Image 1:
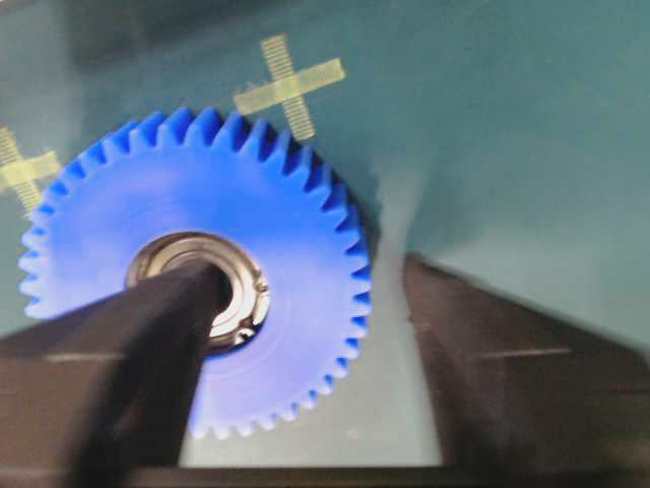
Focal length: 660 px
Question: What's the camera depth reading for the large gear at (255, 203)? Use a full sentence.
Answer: The range from the camera to the large gear at (255, 203) is 0.150 meters.

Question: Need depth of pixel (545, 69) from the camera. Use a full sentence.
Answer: The depth of pixel (545, 69) is 0.157 meters.

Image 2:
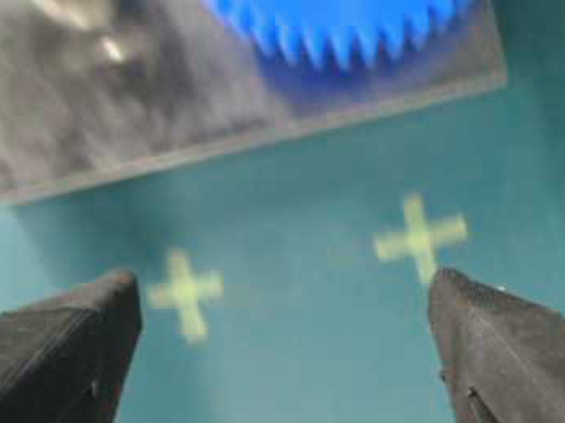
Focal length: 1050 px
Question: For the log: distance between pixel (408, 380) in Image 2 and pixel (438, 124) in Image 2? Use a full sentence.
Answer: The direct distance between pixel (408, 380) in Image 2 and pixel (438, 124) in Image 2 works out to 0.076 meters.

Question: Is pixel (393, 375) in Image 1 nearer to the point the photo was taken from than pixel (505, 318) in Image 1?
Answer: No

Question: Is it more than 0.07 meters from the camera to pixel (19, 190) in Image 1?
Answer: Yes

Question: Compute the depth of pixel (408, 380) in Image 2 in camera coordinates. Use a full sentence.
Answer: Pixel (408, 380) in Image 2 sits 0.308 meters from the camera.

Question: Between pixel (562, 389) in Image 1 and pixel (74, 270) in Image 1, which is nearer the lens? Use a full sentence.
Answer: In the comparison between pixel (74, 270) in Image 1 and pixel (562, 389) in Image 1, the closer to the camera is pixel (562, 389) in Image 1.

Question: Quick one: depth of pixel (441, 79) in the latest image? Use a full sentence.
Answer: Relative to the camera, pixel (441, 79) in the latest image sits at a depth of 0.290 meters.

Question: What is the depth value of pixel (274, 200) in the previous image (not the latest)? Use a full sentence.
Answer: In camera coordinates, pixel (274, 200) in the previous image (not the latest) has a depth of 0.150 meters.

